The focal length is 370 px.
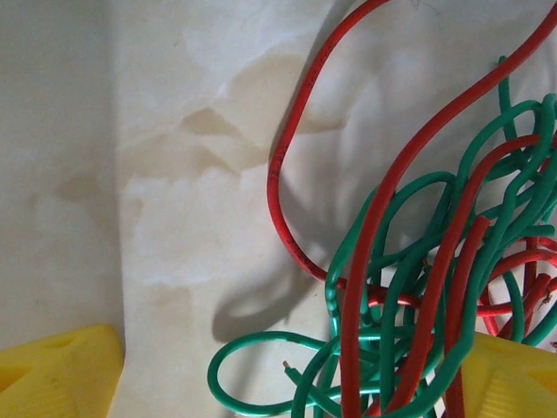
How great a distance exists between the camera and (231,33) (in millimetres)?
103

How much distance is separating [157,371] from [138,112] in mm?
68

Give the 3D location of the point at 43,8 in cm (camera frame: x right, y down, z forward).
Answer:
(-5.9, -5.1, 9.2)

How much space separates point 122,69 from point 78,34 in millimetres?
13

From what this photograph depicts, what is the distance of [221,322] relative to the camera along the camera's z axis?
10.0 cm

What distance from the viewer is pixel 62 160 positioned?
3.63 inches

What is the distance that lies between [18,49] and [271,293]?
0.295 feet

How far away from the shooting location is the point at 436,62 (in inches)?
4.62

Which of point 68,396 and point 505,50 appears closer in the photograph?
point 68,396

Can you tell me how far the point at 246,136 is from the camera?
0.10m

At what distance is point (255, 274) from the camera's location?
0.337ft

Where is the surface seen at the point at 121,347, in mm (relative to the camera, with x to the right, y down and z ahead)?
(-41, 36, 94)

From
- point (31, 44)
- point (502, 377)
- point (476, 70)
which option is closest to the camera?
point (502, 377)

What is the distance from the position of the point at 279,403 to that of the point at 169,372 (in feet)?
0.10

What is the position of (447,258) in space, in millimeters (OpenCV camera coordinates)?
(37, 11, 81)

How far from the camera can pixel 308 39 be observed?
0.354 ft

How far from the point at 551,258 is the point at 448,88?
0.06 m

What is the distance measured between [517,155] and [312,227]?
0.199 feet

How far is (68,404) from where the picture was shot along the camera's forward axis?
2.84 inches

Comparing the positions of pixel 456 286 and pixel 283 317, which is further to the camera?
pixel 283 317

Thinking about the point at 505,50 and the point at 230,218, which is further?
the point at 505,50

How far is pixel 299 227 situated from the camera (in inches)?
4.17

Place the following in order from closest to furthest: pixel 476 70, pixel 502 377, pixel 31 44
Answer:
pixel 502 377
pixel 31 44
pixel 476 70
